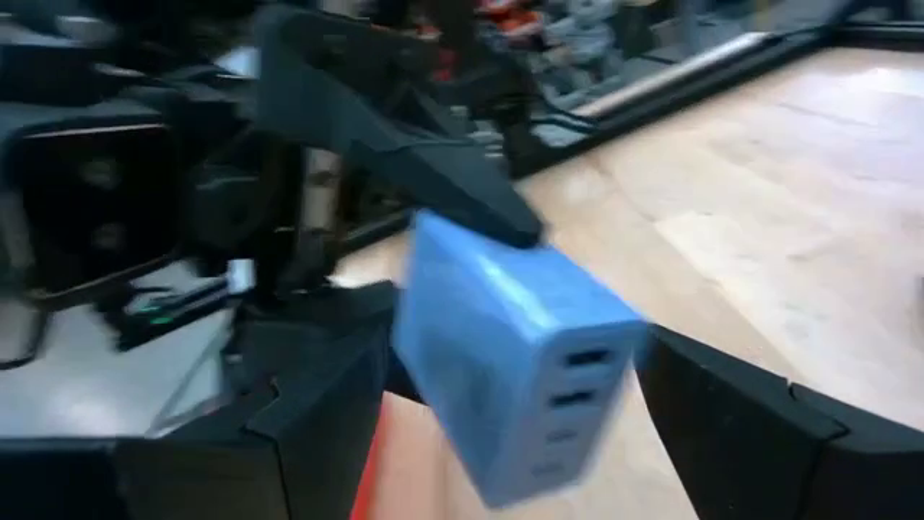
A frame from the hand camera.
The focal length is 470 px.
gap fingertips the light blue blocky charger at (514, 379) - 2.7 centimeters
